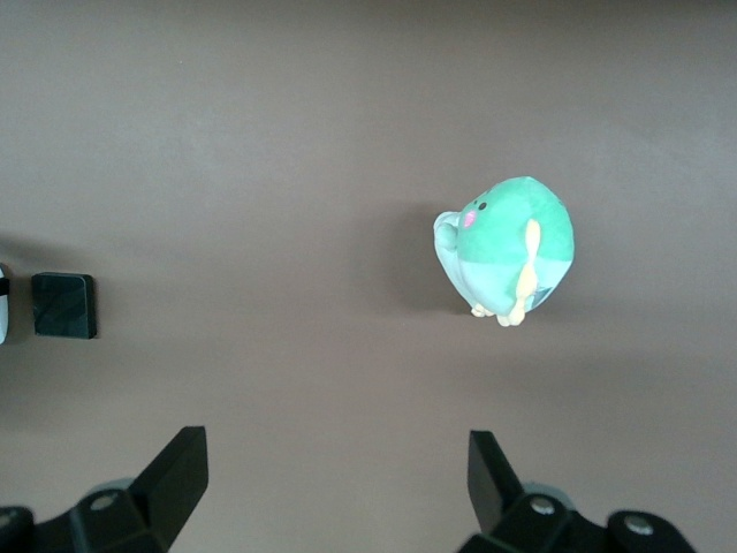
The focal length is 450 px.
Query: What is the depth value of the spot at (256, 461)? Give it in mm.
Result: 606 millimeters
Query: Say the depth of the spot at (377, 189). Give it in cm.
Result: 54.4 centimeters
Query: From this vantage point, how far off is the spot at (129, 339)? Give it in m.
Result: 0.587 meters
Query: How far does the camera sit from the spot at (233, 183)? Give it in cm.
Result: 55.0 centimeters
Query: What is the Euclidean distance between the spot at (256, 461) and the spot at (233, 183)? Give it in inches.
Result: 14.6 inches
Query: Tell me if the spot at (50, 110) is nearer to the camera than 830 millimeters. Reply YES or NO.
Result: YES
